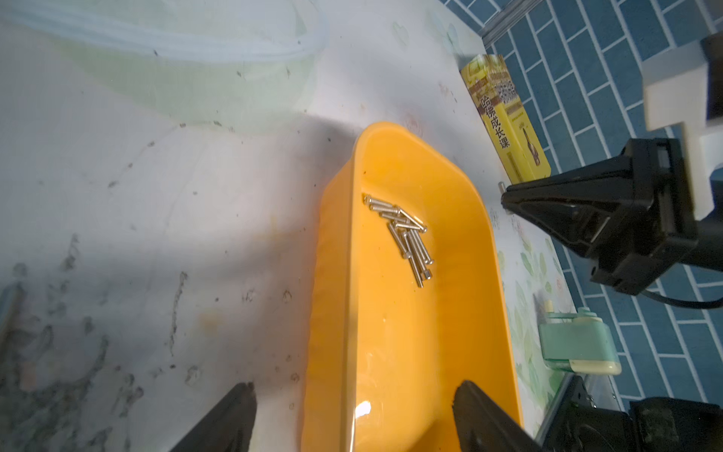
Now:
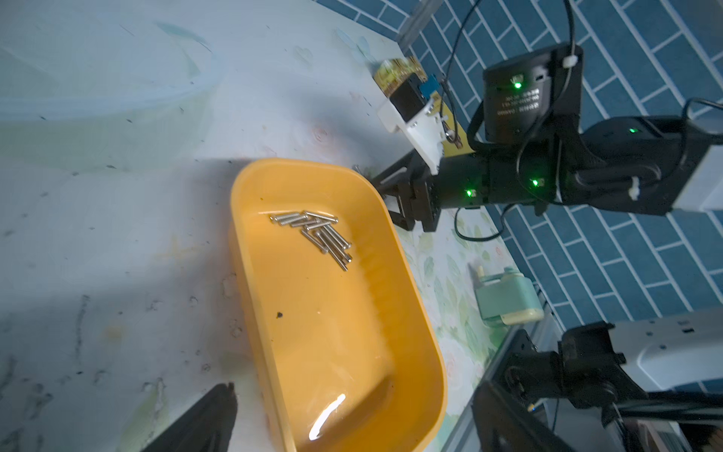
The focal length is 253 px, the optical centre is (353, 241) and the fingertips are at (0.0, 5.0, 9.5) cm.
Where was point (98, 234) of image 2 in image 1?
[200, 201]
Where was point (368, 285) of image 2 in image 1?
[440, 314]
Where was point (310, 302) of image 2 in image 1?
[380, 305]
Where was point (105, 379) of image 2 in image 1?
[197, 377]
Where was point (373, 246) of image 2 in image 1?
[459, 271]
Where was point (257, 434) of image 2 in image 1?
out of view
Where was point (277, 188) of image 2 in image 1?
[381, 164]
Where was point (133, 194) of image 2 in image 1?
[237, 160]
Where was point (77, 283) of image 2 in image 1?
[176, 256]
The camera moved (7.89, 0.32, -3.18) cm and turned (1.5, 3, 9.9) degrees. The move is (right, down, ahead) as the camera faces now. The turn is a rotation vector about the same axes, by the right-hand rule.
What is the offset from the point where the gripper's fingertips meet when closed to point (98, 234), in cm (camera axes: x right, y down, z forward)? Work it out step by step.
In image 1: (200, 201)
Lens distortion: small
Without the rotation = (200, 201) rotated by (-1.5, -3, -9.9) degrees = (178, 235)
Parallax in x = 178 − 98 = 80 px
Pixels from centre = 178 − 353 = -175 px
Depth = (focal length × move right − pixels from centre × move ahead) / parallax = (253 × 7.89 − (-175) × (-3.18)) / 80 = (1996.17 − 556.5) / 80 = 1439.67 / 80 = 18.0 cm
Right of the camera = (x − centre x) × depth / focal length = (98 − 353) × 18.0 / 253 = -18.1 cm
Down from the camera = (y − centre y) × depth / focal length = (234 − 241) × 18.0 / 253 = -0.5 cm
Offset = (right, down, depth) − fingertips = (-18.1, -0.5, 18.0) − (0.0, 5.0, 9.5) = (-18.1, -5.5, 8.5) cm
Between the fingers? no
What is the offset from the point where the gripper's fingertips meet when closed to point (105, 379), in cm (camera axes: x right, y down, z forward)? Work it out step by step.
In image 1: (197, 377)
Lens distortion: small
Without the rotation = (197, 377) rotated by (-1.5, -3, -9.9) degrees = (203, 418)
Parallax in x = 203 − 105 = 98 px
Pixels from centre = 203 − 353 = -150 px
Depth = (focal length × move right − pixels from centre × move ahead) / parallax = (253 × 7.89 − (-150) × (-3.18)) / 98 = (1996.17 − 477) / 98 = 1519.17 / 98 = 15.5 cm
Right of the camera ≈ -15.2 cm
Down from the camera ≈ 7.9 cm
Offset = (right, down, depth) − fingertips = (-15.2, 7.9, 15.5) − (0.0, 5.0, 9.5) = (-15.2, 2.9, 6.0) cm
Between the fingers? no
